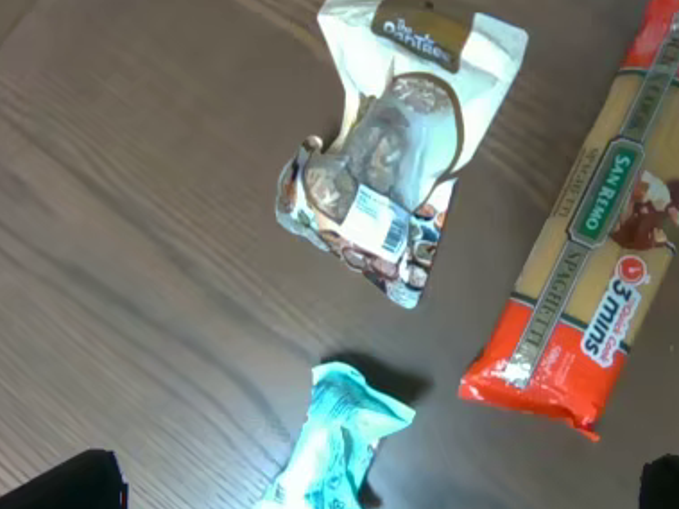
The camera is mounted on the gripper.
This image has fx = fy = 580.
Operator: Suppose the frame gets spun around a half turn. Would the spaghetti packet at [545, 368] then be to the right or left of the teal packet at [310, 502]? Format: JSON
Robot: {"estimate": "left"}
Operator: If you widened the canvas to add room next to the teal packet at [310, 502] on the side away from the spaghetti packet at [545, 368], which edge would you extend, right or left? Format: JSON
Robot: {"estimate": "left"}
Operator: Sweeping a ruler's edge top-to-bottom across the picture, which object does it meet first, the teal packet at [310, 502] or the spaghetti packet at [545, 368]? Format: JSON
Robot: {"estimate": "the spaghetti packet"}
Operator: Suppose the wrist-camera picture is spun 180 degrees. Of the spaghetti packet at [545, 368] or the teal packet at [310, 502], which ends up closer to the image's bottom? Format: JSON
Robot: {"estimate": "the spaghetti packet"}
